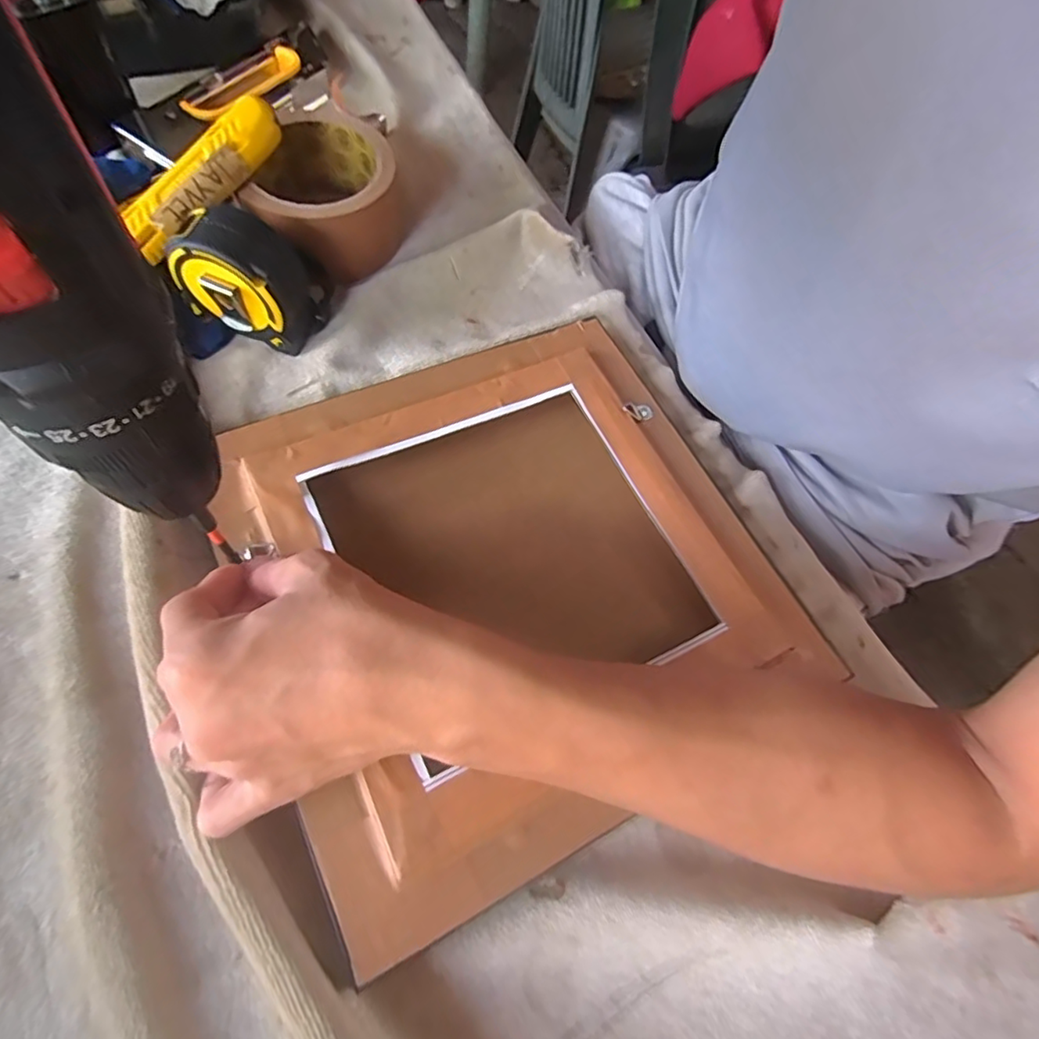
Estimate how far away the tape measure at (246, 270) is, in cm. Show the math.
Edges: (187, 225), (310, 339)
Actual size ~ 9.2 cm
Size in pixels = sqrt((310 - 187)**2 + (339 - 225)**2) = 168 px
Focal length ~ 580 px
Depth = focal length * actual size / size in pixels = 580 * 9.2 / 168 = 31.8 cm
